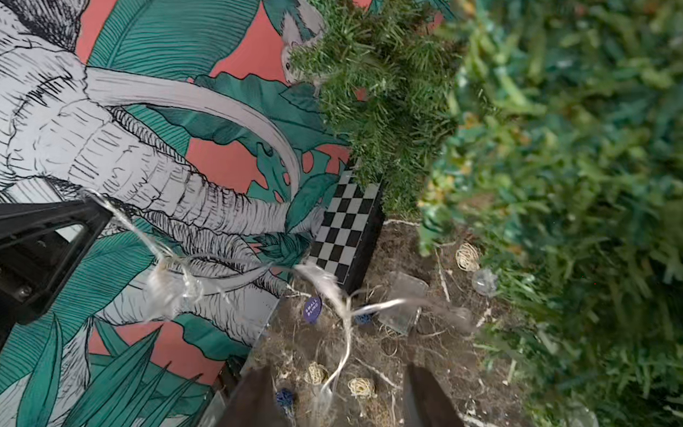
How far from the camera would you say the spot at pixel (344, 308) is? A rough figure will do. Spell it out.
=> Sixty-three centimetres.
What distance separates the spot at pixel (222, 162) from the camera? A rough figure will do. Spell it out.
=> Seventy-two centimetres.
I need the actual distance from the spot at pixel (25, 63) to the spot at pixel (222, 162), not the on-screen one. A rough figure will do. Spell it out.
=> Thirty-three centimetres.
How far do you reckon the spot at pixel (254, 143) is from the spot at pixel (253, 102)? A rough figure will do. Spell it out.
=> Eight centimetres.
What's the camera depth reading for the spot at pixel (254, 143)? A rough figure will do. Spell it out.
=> Seventy-five centimetres.
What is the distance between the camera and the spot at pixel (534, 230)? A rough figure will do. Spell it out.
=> Nine centimetres.
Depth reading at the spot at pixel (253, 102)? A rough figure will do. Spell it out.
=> Seventy-three centimetres.
